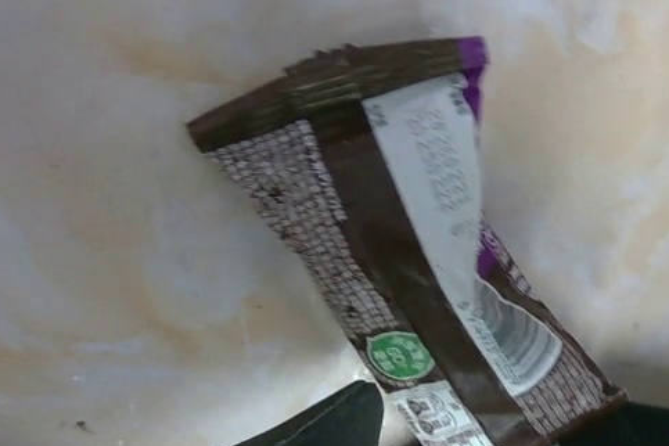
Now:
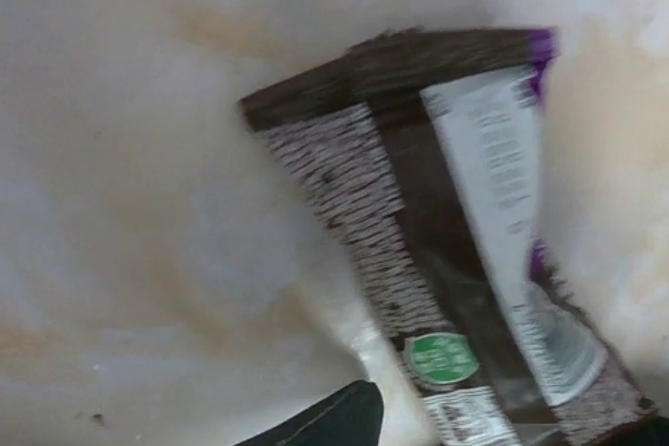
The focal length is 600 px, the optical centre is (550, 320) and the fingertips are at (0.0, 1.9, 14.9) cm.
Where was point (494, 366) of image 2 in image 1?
[449, 361]
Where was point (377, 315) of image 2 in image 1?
[336, 317]
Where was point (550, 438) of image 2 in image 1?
[516, 427]
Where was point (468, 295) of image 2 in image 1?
[423, 295]
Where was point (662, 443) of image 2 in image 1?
[632, 428]
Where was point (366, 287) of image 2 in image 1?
[323, 291]
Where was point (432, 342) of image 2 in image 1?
[389, 341]
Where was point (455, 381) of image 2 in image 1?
[415, 377]
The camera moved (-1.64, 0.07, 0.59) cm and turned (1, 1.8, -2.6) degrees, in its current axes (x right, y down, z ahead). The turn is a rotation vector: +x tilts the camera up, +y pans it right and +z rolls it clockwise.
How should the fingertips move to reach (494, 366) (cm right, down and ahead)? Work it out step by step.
In image 1: (449, 361)
Lens distortion: small
Without the rotation = (449, 361) rotated by (-1, -1.8, 2.6) degrees = (427, 367)
Shift in x = 427 - 494 = -67 px
Pixels from centre = 427 - 550 = -123 px
Depth = (focal length * move right - pixels from centre * move ahead) / shift = (600 * (-1.64) - (-123) * 0.59) / (-67) = (-984 - (-72.57)) / (-67) = -911.43 / (-67) = 13.6 cm
Right of the camera = (x - centre x) * depth / focal length = (494 - 550) * 13.6 / 600 = -1.3 cm
Down from the camera = (y - centre y) * depth / focal length = (366 - 320) * 13.6 / 600 = 1.0 cm
From the fingertips = (right, down, depth) - fingertips = (-1.3, 1.0, 13.6) - (0.0, 1.9, 14.9) = (-1.3, -0.9, -1.3) cm
Would closing now pinch that exact spot? maybe
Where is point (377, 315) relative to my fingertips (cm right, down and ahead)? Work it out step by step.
In image 1: (336, 317)
Lens distortion: small
Without the rotation = (336, 317) rotated by (-1, -1.8, 2.6) degrees = (315, 317)
Shift in x = 315 - 377 = -62 px
Pixels from centre = 315 - 550 = -235 px
Depth = (focal length * move right - pixels from centre * move ahead) / shift = (600 * (-1.64) - (-235) * 0.59) / (-62) = (-984 - (-138.65)) / (-62) = -845.35 / (-62) = 13.6 cm
Right of the camera = (x - centre x) * depth / focal length = (377 - 550) * 13.6 / 600 = -3.9 cm
Down from the camera = (y - centre y) * depth / focal length = (315 - 320) * 13.6 / 600 = -0.1 cm
From the fingertips = (right, down, depth) - fingertips = (-3.9, -0.1, 13.6) - (0.0, 1.9, 14.9) = (-3.9, -2.0, -1.3) cm
Would closing now pinch that exact spot? no
